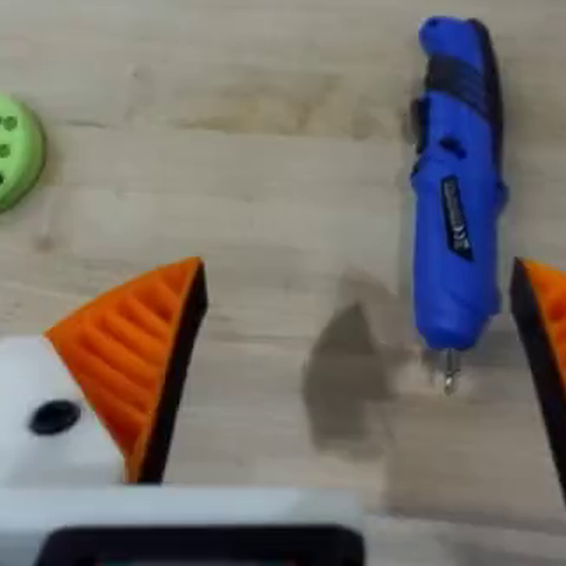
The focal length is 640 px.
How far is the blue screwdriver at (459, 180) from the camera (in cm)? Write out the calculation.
True span ~ 20.1 cm
Opposite edges: (457, 19), (462, 352)
Span in pixels = sqrt((462 - 457)**2 + (352 - 19)**2) = 333 px
Distance = focal length * true span / span in pixels = 640 * 20.1 / 333 = 38.6 cm
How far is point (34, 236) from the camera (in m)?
0.421
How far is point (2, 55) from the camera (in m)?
0.450
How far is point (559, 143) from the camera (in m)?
0.411
